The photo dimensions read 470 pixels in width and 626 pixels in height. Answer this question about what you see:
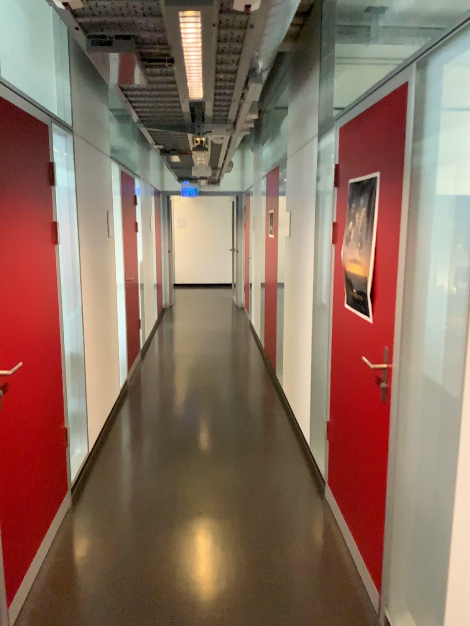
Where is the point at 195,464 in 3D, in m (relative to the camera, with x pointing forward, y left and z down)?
(3.44, 0.26, 1.06)

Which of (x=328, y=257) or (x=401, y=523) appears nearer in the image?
(x=401, y=523)

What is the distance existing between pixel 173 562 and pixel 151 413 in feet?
6.47

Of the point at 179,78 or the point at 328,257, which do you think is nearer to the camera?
the point at 179,78

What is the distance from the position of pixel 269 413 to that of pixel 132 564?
6.70 ft

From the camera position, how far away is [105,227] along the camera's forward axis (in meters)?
3.95

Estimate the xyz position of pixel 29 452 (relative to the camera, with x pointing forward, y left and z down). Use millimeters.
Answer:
(2293, 911, 652)

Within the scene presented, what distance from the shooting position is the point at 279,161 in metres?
4.83

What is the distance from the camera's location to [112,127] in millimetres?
4199

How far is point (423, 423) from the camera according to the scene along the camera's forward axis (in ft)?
5.47

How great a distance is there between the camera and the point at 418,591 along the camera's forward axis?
5.85ft

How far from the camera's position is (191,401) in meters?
4.68

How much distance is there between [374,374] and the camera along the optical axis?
2.11 m

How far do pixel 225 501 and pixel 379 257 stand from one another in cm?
175

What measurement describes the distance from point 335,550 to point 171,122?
9.55ft

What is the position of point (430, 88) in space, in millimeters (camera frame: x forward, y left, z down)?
(1679, -641, -711)

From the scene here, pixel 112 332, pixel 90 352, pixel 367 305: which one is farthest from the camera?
pixel 112 332

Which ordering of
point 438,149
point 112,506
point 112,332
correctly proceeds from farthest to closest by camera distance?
point 112,332, point 112,506, point 438,149

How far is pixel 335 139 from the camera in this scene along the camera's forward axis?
121 inches

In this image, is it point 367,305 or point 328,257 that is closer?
point 367,305

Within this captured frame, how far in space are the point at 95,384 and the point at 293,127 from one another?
241 cm

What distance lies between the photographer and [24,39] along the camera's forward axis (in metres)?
2.65

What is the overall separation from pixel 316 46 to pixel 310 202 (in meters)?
0.95
